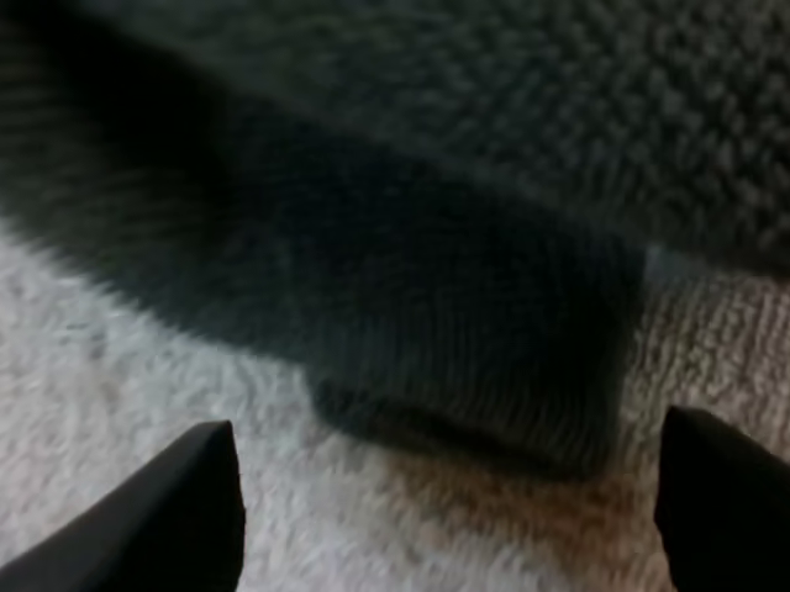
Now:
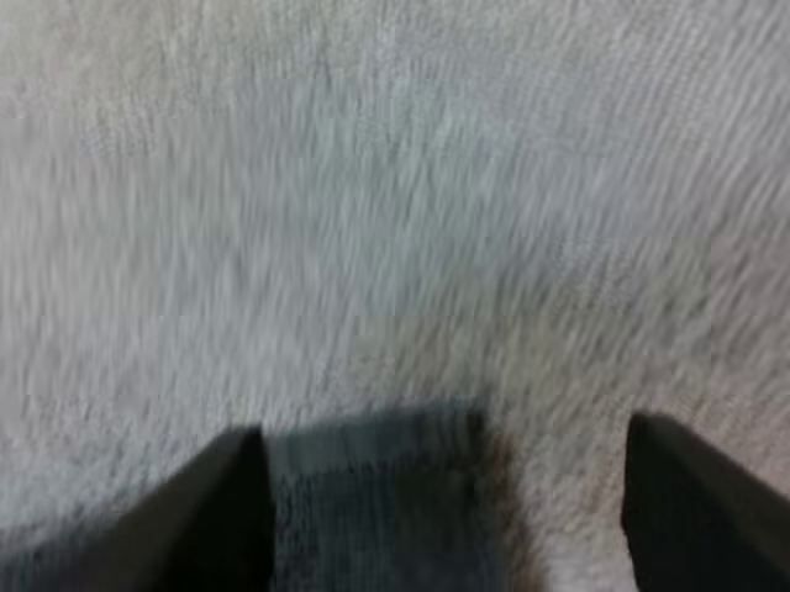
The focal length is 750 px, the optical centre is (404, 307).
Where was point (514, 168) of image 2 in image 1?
out of view
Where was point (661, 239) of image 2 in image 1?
out of view
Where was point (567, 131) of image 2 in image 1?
out of view
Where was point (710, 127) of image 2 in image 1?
out of view
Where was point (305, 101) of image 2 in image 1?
out of view
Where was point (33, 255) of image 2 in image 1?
out of view
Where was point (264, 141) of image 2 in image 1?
out of view
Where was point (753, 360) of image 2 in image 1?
out of view
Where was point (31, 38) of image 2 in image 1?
out of view
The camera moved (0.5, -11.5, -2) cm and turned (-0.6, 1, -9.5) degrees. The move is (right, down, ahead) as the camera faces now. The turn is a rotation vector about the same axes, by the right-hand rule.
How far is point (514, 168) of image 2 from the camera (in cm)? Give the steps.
In image 1: out of view, so can't triangulate
Estimated depth: about 14.2 cm
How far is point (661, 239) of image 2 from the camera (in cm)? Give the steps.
In image 1: out of view, so can't triangulate
Estimated depth: about 13.3 cm
